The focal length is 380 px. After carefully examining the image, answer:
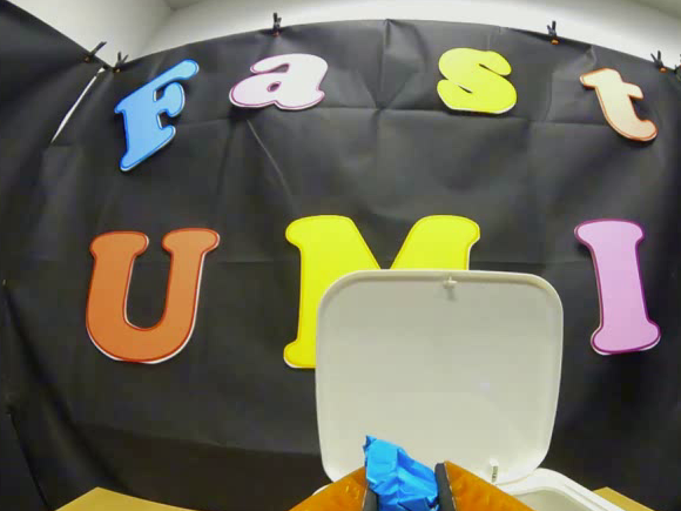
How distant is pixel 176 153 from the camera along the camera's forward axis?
2.407ft

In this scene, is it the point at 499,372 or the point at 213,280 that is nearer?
the point at 499,372

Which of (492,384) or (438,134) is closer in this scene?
(492,384)

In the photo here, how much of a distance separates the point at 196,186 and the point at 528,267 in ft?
2.21

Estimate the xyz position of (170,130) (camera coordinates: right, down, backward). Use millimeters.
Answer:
(-398, -331, -758)

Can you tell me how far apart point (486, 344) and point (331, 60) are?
0.84 metres

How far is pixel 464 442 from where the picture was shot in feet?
0.77

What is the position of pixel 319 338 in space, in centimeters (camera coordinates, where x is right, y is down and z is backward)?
(-1.5, 6.5, -25.7)

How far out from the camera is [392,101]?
2.492 ft

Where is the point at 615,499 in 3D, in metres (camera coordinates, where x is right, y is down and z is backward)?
(0.497, 0.510, -0.409)

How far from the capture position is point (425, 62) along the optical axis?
0.80 metres

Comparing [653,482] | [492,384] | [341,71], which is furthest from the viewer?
[341,71]

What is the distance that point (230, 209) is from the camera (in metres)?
0.69

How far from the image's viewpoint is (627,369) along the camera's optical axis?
51.8cm

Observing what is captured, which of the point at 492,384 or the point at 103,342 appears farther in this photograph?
the point at 103,342

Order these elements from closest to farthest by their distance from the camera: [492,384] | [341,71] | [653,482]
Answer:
[492,384] → [653,482] → [341,71]

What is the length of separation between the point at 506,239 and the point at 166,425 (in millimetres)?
740

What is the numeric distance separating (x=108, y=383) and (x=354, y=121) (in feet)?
2.49

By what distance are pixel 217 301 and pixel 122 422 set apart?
32.8 cm

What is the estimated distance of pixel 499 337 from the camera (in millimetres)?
242

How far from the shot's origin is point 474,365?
0.24 metres

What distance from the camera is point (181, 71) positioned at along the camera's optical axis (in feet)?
2.65

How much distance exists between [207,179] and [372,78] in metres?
0.44
